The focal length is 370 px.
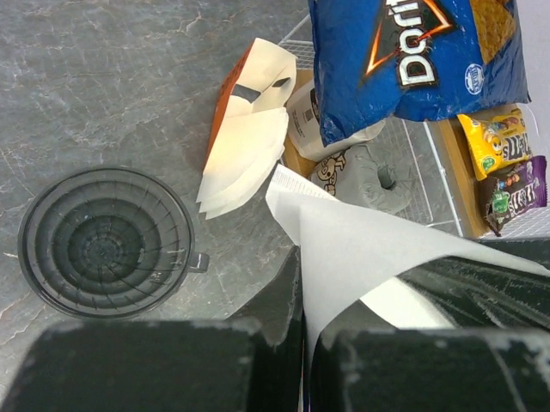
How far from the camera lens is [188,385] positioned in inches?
1.21

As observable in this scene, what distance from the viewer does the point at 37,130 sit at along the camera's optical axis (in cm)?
40.4

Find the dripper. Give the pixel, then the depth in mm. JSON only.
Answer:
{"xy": [106, 241], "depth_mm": 315}

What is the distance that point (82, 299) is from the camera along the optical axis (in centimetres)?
25.5

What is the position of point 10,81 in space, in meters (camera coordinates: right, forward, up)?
(-0.266, 0.401, 0.127)

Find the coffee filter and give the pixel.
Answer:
(353, 249)

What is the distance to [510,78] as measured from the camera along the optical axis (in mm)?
373

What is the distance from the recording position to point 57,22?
43.3 cm

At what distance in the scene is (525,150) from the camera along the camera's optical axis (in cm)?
37.8

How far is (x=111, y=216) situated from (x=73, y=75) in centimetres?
22.1

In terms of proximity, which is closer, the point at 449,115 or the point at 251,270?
the point at 449,115

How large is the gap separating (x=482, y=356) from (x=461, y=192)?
1.149 ft

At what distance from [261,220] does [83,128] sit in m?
0.235

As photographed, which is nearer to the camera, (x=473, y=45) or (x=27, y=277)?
(x=27, y=277)

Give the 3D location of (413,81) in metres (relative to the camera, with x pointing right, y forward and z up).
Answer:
(0.125, 0.324, 0.113)

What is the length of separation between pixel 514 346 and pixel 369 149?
1.514ft

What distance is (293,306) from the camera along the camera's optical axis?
86mm

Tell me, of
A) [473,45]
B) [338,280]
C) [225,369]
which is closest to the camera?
[225,369]

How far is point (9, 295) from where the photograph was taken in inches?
14.43
